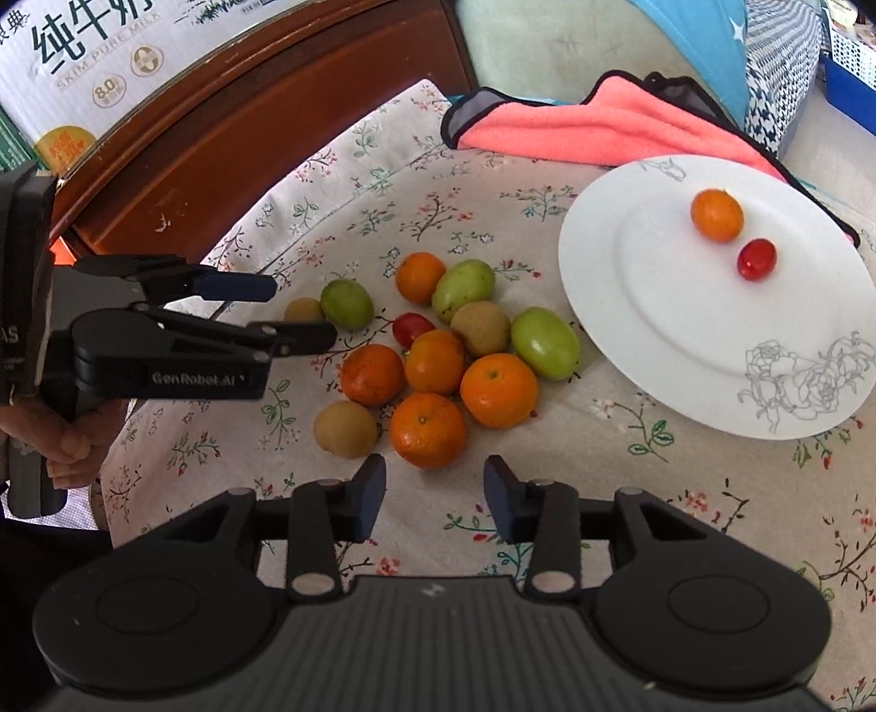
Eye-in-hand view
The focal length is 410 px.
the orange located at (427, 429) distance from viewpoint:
163 mm
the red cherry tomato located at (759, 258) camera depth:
157 mm
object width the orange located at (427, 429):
32 mm
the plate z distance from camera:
144 mm
